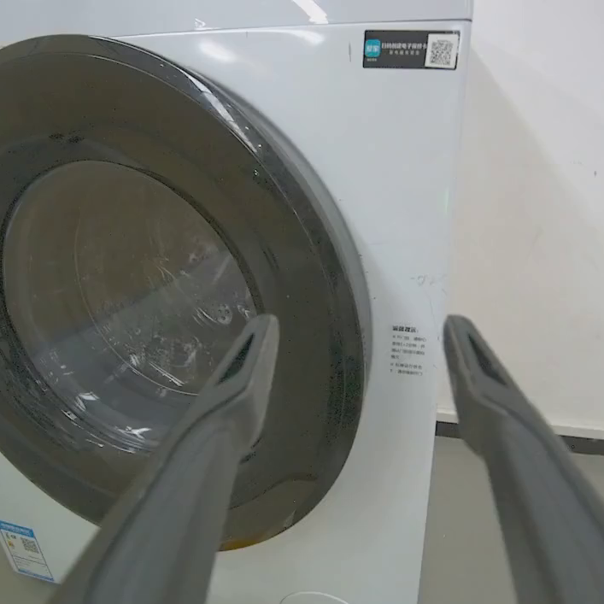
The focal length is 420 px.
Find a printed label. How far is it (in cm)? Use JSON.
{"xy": [394, 48], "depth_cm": 29.6}
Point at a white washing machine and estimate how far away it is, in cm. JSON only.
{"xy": [162, 165], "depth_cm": 33.2}
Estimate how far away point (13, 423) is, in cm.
45.8
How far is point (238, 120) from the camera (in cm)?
29.6
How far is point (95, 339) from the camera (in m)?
0.486
